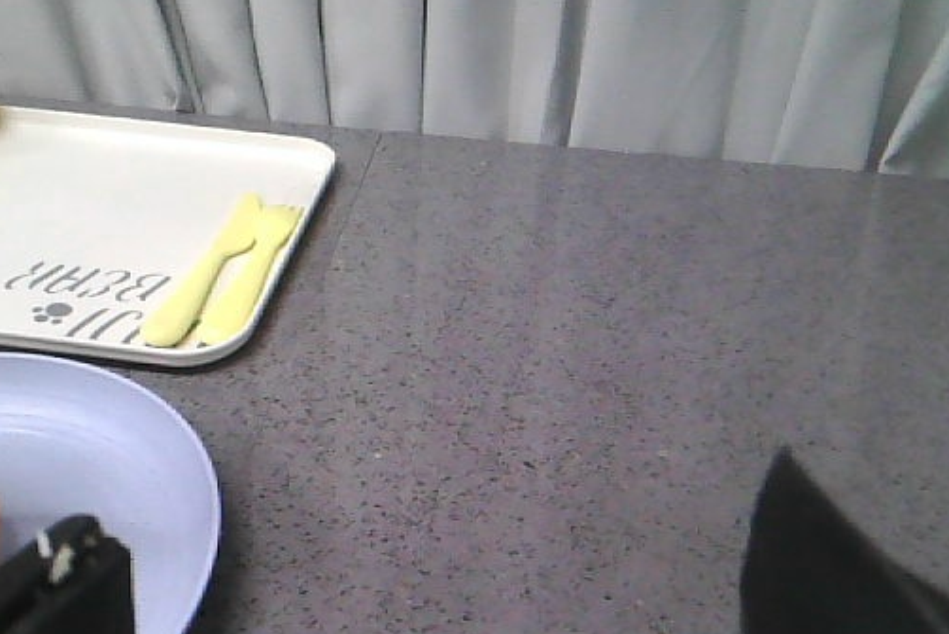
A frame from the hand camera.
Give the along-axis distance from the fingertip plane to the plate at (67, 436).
Around 10.1 inches
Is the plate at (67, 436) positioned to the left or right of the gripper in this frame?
Left
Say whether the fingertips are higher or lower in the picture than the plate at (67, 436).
Lower
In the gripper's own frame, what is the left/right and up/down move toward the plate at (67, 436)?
Left 6.0 inches; down 4.6 inches
